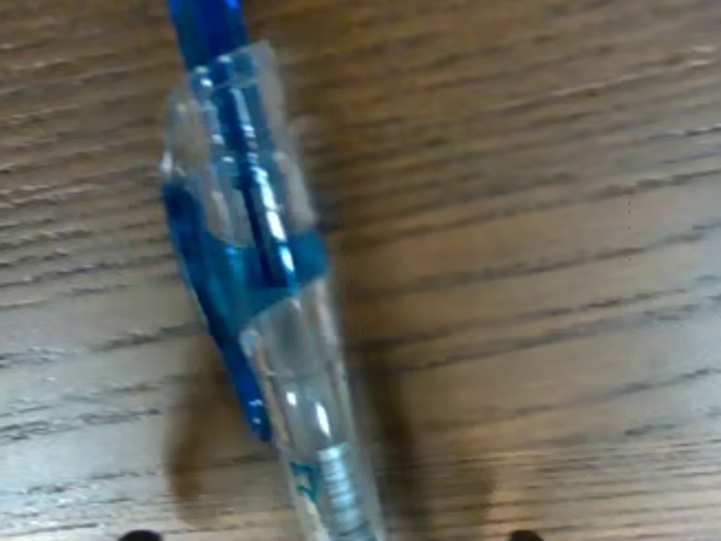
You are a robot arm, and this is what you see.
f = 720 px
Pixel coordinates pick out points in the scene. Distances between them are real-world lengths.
distance from point (486, 140) to point (488, 365) is roughly 3 cm
Depth comparison of point (717, 533) and point (486, 140): the farther is point (717, 533).
In camera coordinates, point (16, 425) has a depth of 10 cm.
Looking through the camera, point (488, 365) is about 9 cm away.
